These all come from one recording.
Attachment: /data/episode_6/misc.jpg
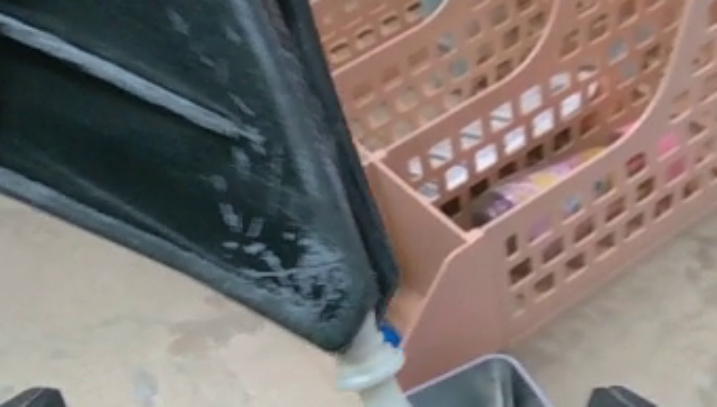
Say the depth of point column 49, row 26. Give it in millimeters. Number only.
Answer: 145
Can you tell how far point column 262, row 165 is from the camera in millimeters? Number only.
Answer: 144
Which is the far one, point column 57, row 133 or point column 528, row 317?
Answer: point column 528, row 317
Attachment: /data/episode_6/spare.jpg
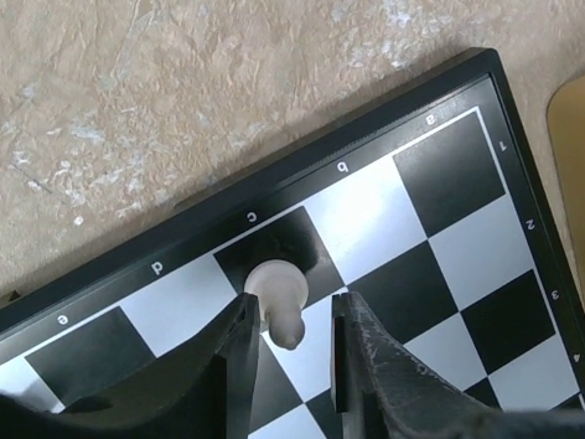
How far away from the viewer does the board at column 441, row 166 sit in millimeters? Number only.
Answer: 170
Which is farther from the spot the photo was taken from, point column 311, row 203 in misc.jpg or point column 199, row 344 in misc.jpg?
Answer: point column 199, row 344 in misc.jpg
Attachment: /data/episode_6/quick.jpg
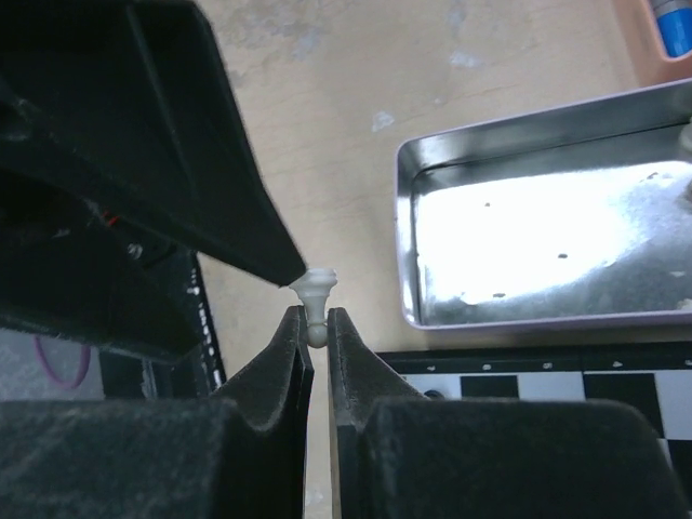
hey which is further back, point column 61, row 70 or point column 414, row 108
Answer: point column 414, row 108
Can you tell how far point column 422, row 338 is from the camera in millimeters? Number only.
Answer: 302
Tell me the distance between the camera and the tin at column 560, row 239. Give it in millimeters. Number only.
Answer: 285
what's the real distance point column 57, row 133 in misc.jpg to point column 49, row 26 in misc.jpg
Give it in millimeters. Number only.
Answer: 17
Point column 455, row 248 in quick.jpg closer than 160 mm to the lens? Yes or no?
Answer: No.
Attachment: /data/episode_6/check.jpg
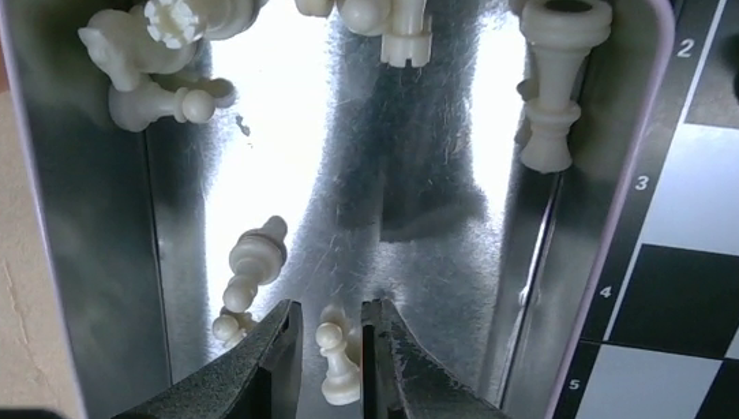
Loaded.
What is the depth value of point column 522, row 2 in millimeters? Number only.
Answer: 135
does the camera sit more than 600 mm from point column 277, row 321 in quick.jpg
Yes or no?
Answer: No.
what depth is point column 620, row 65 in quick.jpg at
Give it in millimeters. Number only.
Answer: 300
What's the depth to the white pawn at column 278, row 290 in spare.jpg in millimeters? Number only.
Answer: 155
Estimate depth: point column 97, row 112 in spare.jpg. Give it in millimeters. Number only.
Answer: 164
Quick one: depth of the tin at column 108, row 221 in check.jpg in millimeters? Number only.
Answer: 147
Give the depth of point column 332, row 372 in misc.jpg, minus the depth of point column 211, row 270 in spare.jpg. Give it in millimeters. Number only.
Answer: 319
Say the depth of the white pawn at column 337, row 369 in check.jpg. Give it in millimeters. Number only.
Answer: 184
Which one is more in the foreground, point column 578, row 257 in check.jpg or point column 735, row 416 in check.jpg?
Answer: point column 578, row 257 in check.jpg
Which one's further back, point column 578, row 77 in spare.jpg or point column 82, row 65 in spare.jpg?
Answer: point column 578, row 77 in spare.jpg
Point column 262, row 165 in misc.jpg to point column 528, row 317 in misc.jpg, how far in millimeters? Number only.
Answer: 348
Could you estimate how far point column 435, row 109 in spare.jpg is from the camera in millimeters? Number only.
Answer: 165
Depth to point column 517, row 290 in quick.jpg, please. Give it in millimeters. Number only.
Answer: 286
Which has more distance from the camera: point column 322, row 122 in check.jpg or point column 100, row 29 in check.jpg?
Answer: point column 322, row 122 in check.jpg
